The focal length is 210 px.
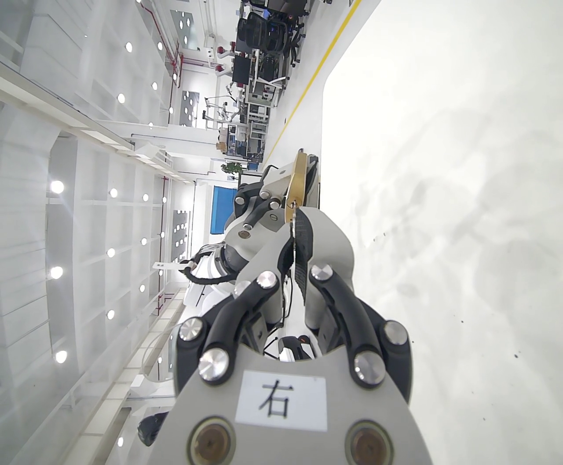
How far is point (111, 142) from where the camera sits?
12.354 ft

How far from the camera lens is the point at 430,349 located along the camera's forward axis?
0.202 m

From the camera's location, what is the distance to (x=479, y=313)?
16.1cm

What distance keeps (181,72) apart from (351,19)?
6.367 m

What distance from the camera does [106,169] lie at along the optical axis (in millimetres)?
3938

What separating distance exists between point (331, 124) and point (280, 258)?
0.401 metres

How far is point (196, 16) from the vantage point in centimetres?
511.8

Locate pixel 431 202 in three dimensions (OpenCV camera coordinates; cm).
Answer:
(14.7, -1.9, 20.9)

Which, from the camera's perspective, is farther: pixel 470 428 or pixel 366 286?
pixel 366 286

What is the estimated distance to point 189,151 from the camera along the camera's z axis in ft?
17.854

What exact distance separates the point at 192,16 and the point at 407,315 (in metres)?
7.919

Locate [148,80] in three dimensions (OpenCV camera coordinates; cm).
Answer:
(-358.8, -364.8, 503.6)

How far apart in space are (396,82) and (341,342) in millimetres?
311

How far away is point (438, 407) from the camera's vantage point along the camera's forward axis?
187 mm

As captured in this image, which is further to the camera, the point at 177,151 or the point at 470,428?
the point at 177,151

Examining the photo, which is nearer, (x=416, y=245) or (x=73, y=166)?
(x=416, y=245)

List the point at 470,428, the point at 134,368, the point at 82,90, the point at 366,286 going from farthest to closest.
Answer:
the point at 134,368
the point at 82,90
the point at 366,286
the point at 470,428

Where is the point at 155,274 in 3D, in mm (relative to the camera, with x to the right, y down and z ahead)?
(-3929, 1587, 5993)

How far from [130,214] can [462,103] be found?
6109mm

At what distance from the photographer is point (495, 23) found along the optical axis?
142 mm

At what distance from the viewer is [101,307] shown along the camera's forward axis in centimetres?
392.0

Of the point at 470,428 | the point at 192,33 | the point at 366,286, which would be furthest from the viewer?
the point at 192,33

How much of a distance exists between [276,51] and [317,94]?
1947 mm
